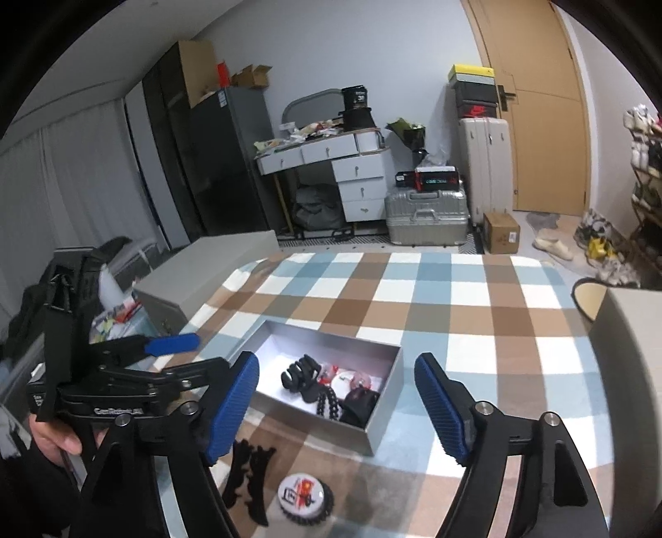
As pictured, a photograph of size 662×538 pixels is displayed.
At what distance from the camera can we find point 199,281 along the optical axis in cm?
53.1

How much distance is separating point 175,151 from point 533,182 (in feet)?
10.738

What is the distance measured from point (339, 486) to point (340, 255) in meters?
0.470

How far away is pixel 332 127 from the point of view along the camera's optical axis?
1.555m

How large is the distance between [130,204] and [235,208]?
1.749 m

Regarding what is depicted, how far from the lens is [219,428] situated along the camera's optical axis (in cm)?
6.8

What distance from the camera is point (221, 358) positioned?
16.6cm

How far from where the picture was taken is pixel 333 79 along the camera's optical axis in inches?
60.30

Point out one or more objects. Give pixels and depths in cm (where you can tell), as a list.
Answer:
- black comb clip [256, 476]: 19.3 cm
- black bead bracelet [333, 404]
- black coil [304, 493]: 17.0 cm
- open silver box [387, 408]: 21.3 cm

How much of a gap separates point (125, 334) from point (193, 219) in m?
2.120

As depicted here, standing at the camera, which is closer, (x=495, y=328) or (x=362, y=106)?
(x=495, y=328)

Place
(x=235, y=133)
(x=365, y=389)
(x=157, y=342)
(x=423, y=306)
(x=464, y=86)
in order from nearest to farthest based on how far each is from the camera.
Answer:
(x=157, y=342)
(x=365, y=389)
(x=423, y=306)
(x=464, y=86)
(x=235, y=133)

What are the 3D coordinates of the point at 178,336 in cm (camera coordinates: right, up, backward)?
(-15.7, -4.8, -21.2)

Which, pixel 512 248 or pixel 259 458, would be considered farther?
pixel 512 248

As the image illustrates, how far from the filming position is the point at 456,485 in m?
0.155

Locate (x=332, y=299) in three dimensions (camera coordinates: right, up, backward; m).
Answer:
(-0.009, -0.020, -0.440)

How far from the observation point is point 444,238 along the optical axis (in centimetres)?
133.0

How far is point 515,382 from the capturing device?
0.728ft
